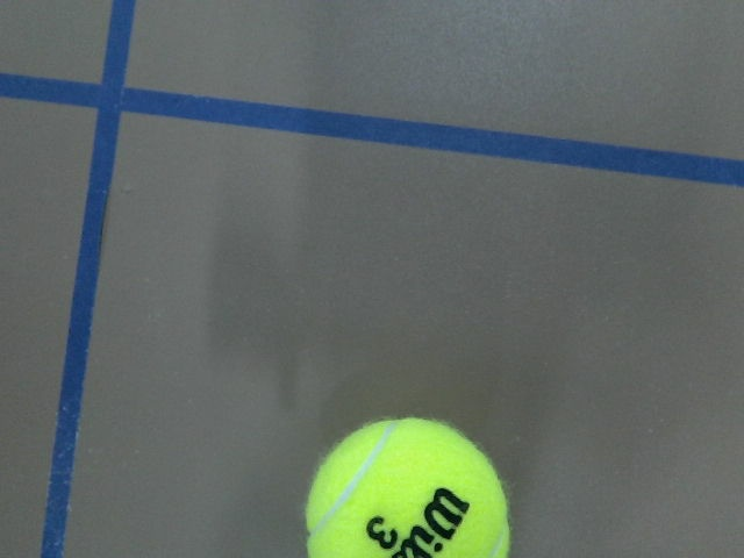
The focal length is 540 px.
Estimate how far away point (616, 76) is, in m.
0.21
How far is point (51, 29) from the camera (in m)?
0.23
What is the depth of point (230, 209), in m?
0.23
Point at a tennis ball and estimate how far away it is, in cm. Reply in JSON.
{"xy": [407, 488], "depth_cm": 16.1}
